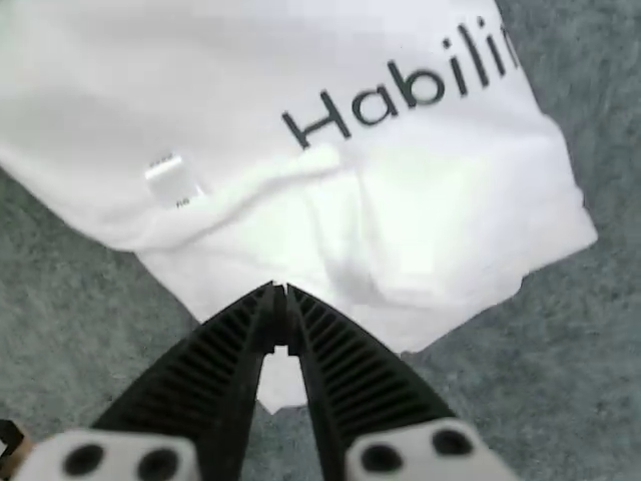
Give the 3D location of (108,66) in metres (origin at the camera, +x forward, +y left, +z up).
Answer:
(0.160, 0.072, 0.059)

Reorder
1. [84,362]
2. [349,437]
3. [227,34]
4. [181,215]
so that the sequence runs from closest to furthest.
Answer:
[349,437] → [227,34] → [181,215] → [84,362]

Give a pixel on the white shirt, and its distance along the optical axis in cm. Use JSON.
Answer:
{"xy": [301, 150], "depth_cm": 17.3}

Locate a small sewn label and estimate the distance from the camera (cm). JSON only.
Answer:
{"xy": [165, 180], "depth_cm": 17.7}

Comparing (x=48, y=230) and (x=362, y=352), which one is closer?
(x=362, y=352)

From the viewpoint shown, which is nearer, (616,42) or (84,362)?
(616,42)

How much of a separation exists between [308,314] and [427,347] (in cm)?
11.5

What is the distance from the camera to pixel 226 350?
10.4cm

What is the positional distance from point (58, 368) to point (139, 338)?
46 millimetres

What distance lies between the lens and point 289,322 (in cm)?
12.2

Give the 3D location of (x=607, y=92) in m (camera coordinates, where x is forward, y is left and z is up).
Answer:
(0.164, -0.105, 0.051)

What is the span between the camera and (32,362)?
21.9 cm

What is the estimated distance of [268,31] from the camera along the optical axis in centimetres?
15.5

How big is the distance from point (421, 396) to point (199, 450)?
0.043m

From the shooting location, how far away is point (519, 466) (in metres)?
0.248

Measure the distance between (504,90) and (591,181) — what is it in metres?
0.053

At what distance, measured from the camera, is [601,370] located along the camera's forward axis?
0.219 metres

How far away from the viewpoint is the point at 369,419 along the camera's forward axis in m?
0.085

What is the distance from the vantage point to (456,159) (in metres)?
0.173
